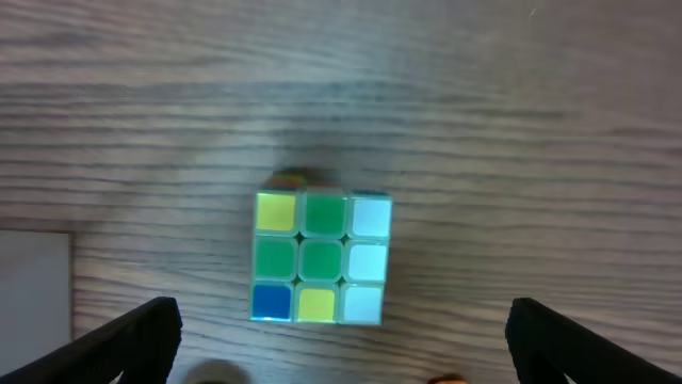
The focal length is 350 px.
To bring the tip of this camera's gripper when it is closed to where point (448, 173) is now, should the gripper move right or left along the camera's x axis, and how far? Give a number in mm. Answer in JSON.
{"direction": "right", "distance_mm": 65}

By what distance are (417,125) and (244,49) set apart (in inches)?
4.08

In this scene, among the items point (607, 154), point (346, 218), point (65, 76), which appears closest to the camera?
point (346, 218)

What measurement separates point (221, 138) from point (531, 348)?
6.63 inches

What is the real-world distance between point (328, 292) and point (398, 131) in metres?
0.099

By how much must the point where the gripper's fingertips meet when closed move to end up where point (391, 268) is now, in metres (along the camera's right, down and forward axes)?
(0.032, 0.012, 0.112)

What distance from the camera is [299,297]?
0.478 ft

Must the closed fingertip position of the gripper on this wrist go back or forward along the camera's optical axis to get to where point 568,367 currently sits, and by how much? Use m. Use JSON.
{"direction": "back", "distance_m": 0.024}

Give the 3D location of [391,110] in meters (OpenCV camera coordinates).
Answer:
(0.030, -0.045, 0.195)

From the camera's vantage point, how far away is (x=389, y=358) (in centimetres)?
21.4

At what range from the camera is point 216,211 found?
0.195 m

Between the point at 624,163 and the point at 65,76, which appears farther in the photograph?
the point at 624,163

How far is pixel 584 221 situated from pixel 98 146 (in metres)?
0.287

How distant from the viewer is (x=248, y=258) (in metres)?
0.199

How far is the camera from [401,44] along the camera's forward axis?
191 mm

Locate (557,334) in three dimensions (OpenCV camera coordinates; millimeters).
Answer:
(47, 31, 74)

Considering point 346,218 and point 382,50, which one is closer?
point 346,218

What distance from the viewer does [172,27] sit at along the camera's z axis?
0.181m

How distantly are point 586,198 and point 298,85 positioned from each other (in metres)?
0.186

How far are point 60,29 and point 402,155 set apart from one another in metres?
0.193

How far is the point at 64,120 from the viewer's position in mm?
183

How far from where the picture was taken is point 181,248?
0.196 metres

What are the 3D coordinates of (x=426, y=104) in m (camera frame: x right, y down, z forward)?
(0.050, -0.049, 0.196)

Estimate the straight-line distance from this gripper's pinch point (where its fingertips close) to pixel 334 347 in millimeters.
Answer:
130

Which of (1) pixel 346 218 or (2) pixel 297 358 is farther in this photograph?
(2) pixel 297 358

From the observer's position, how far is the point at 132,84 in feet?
0.602

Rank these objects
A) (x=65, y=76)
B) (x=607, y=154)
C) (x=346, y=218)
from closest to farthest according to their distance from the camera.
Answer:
(x=346, y=218), (x=65, y=76), (x=607, y=154)
